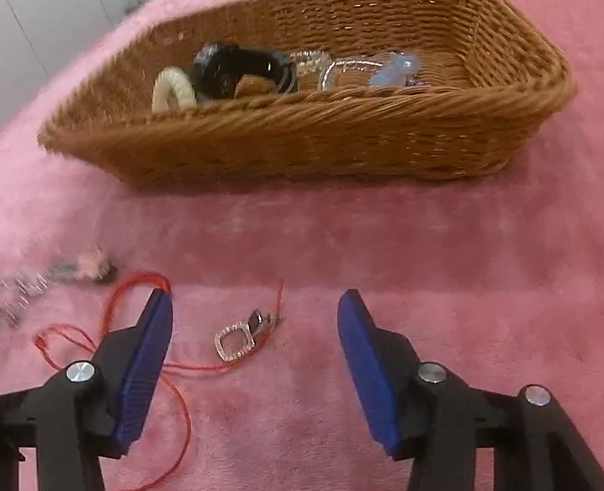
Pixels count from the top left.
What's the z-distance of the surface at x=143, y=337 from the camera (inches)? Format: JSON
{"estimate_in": 3.6}
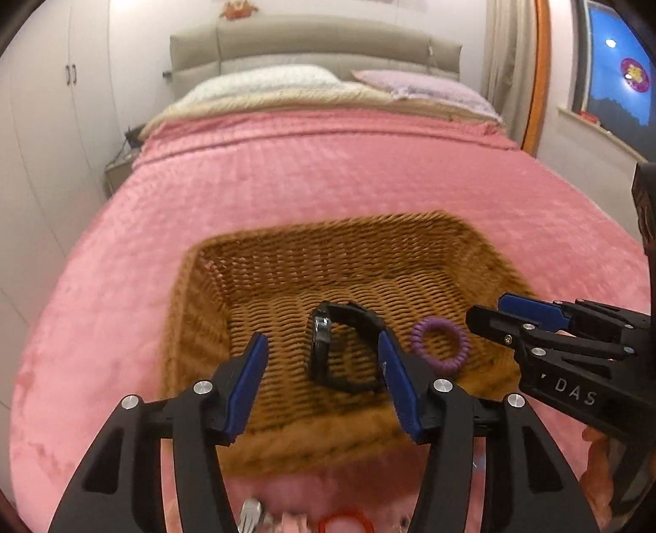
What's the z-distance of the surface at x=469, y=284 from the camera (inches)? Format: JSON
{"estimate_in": 9.4}
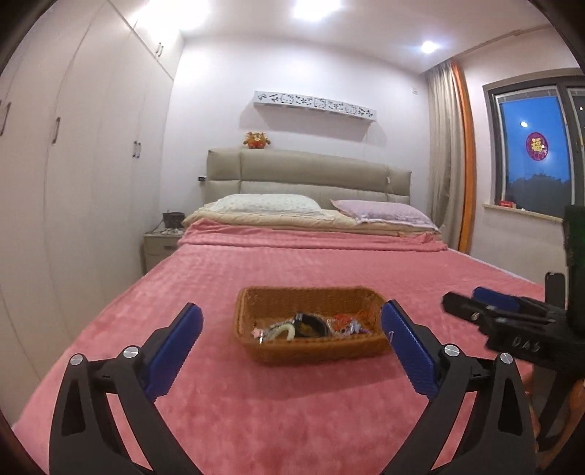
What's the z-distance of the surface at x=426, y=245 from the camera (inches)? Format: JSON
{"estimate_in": 50.2}
